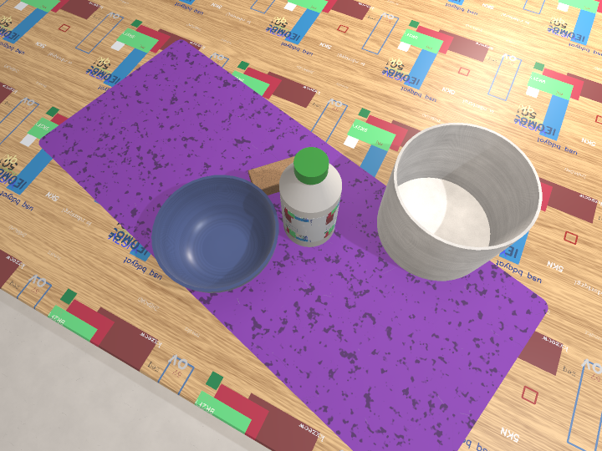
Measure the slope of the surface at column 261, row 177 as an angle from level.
0°
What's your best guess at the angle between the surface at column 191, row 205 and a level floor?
61°
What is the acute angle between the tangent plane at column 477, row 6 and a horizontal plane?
0°
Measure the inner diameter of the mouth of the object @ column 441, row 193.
12.6 cm
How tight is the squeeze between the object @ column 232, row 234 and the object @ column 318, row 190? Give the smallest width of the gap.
0.6 cm
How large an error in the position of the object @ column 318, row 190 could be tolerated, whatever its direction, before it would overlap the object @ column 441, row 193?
4.5 cm
